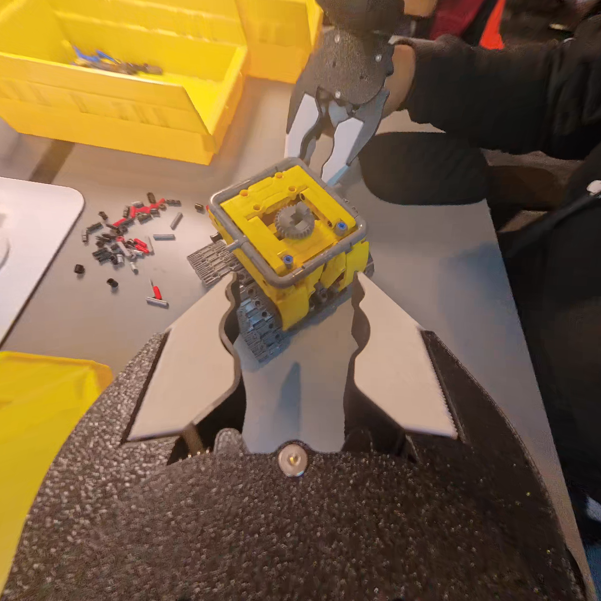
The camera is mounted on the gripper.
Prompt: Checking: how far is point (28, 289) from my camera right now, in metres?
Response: 0.262

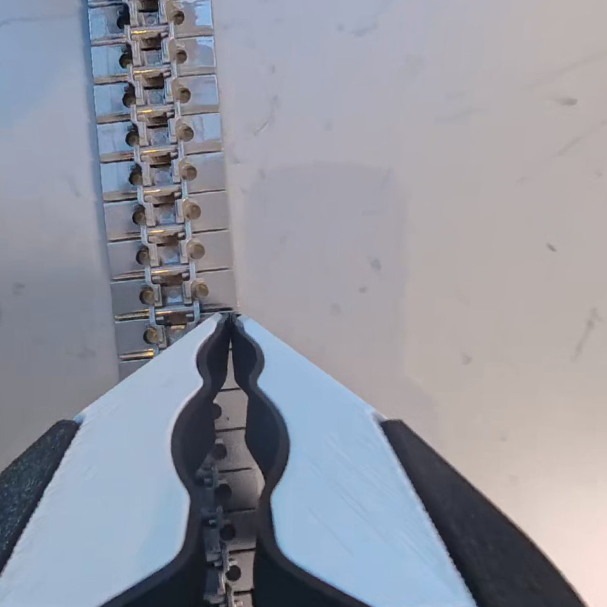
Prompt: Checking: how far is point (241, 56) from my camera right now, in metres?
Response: 0.171

